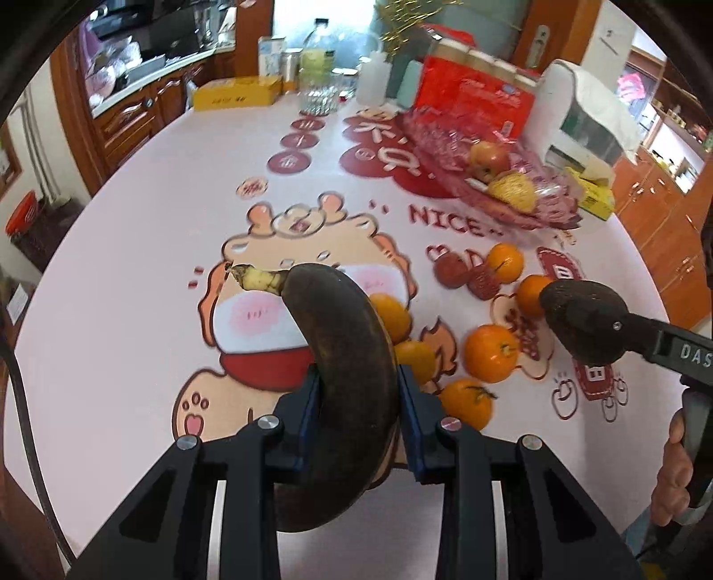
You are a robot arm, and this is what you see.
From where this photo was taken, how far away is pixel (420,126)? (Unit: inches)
Roughly 12.9 in from the viewpoint.
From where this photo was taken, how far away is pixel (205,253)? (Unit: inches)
Roughly 8.6 in from the viewpoint.
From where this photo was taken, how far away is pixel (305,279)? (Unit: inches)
Roughly 4.9 in from the viewpoint.
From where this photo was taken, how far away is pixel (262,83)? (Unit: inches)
Roughly 15.5 in from the viewpoint.
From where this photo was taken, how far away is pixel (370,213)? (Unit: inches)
Roughly 10.8 in from the viewpoint.
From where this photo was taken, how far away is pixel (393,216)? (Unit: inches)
Roughly 10.9 in from the viewpoint.
